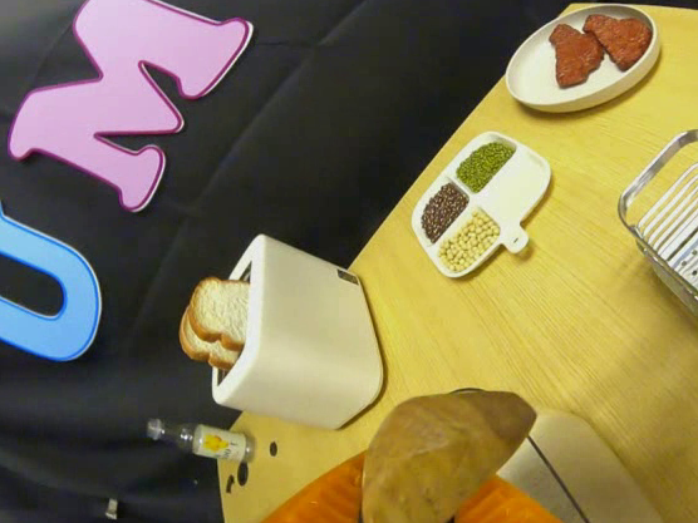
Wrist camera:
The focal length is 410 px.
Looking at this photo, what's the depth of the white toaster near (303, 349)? around 0.362m
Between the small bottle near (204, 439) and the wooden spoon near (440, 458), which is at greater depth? the small bottle
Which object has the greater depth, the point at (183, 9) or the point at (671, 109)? the point at (183, 9)
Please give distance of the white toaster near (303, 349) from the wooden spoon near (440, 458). around 0.286m
